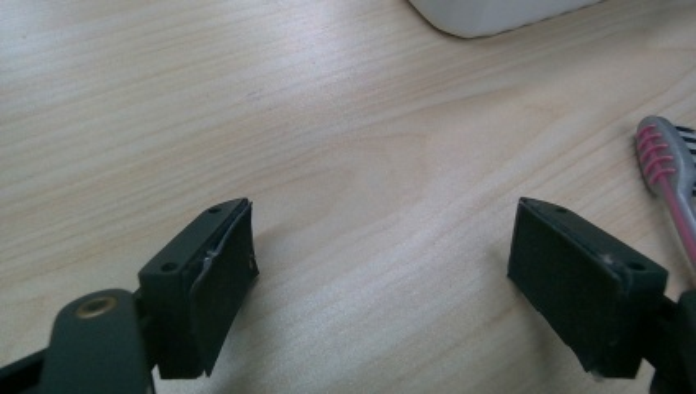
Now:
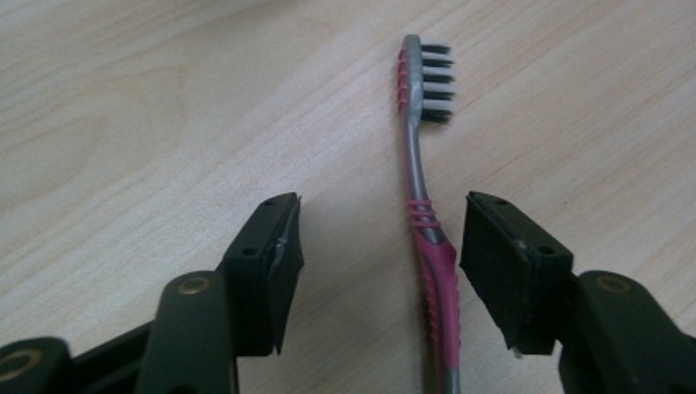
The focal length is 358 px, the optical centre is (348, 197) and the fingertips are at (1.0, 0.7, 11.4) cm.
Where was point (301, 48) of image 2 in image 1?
[529, 127]
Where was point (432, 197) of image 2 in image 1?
out of view
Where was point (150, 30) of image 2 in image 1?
[393, 105]
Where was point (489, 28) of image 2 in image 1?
out of view
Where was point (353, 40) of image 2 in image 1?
[577, 124]
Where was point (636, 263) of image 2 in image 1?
out of view
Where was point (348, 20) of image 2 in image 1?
[569, 108]
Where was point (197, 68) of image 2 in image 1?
[435, 136]
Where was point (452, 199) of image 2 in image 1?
out of view
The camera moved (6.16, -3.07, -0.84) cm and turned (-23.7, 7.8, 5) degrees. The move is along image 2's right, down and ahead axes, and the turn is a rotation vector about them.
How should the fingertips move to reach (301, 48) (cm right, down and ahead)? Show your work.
Same point in image 1: (529, 127)
Lens distortion: small
With the camera's turn undone = (529, 127) rotated by (23.7, -7.8, -5) degrees = (485, -58)
Disparity in x = 485 − 301 = 184 px
Pixels from centre = 485 − 348 = 137 px
Depth = (focal length × move right − pixels from centre × move ahead) / disparity = (358 × 6.16 − 137 × (-0.84)) / 184 = (2205.28 − (-115.08)) / 184 = 2320.36 / 184 = 12.6 cm
Right of the camera = (x − centre x) × depth / focal length = (301 − 348) × 12.6 / 358 = -1.7 cm
Down from the camera = (y − centre y) × depth / focal length = (48 − 197) × 12.6 / 358 = -5.2 cm
From the fingertips = (right, down, depth) − fingertips = (-1.7, -5.2, 12.6) − (1.0, 0.7, 11.4) = (-2.7, -5.9, 1.2) cm
Between the fingers? no
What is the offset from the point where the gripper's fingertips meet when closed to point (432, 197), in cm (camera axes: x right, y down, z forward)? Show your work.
Same point in image 1: out of view, so can't triangulate
Depth ≈ 12.4 cm
Right of the camera = (x − centre x) × depth / focal length = (432 − 348) × 12.4 / 358 = 2.9 cm
Down from the camera = (y − centre y) × depth / focal length = (197 − 197) × 12.4 / 358 = 0.0 cm
From the fingertips = (right, down, depth) − fingertips = (2.9, 0.0, 12.4) − (1.0, 0.7, 11.4) = (1.9, -0.7, 1.0) cm
Between the fingers? maybe
